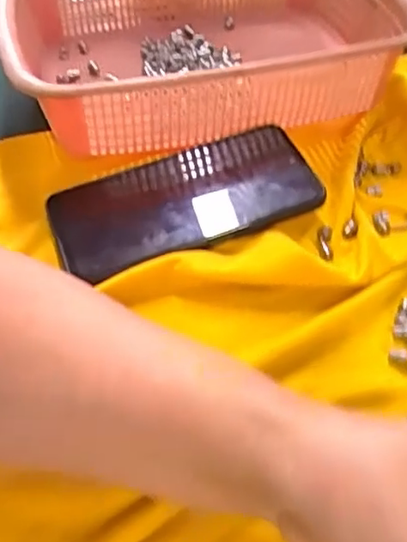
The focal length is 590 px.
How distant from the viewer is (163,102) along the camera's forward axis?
368 millimetres

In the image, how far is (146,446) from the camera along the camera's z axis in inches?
8.35

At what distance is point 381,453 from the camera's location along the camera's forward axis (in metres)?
0.188

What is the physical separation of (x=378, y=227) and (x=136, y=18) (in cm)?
30.7

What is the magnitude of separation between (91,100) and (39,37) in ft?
0.567

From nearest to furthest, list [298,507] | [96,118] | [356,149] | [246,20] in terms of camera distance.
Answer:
[298,507]
[96,118]
[356,149]
[246,20]

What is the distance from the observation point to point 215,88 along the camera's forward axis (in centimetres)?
36.5

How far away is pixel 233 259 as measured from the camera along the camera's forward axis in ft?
1.123

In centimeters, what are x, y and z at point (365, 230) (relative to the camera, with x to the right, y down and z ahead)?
(10.1, -2.5, 37.1)

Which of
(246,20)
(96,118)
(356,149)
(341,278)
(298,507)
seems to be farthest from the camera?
(246,20)

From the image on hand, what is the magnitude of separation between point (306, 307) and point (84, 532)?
16.4cm

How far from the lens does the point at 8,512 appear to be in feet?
0.839

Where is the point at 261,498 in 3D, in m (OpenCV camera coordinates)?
(0.020, 0.078, 0.206)

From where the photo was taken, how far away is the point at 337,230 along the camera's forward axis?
0.370 metres

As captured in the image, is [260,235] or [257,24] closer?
[260,235]

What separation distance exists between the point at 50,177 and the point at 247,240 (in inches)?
5.46

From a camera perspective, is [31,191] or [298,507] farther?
[31,191]

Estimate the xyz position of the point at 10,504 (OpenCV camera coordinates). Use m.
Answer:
(-0.084, 0.101, 0.258)

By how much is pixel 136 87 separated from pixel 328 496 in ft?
0.821

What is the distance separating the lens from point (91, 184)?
0.380 m

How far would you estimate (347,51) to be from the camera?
14.44 inches

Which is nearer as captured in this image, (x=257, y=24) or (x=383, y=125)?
(x=383, y=125)

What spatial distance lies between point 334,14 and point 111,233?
326 mm
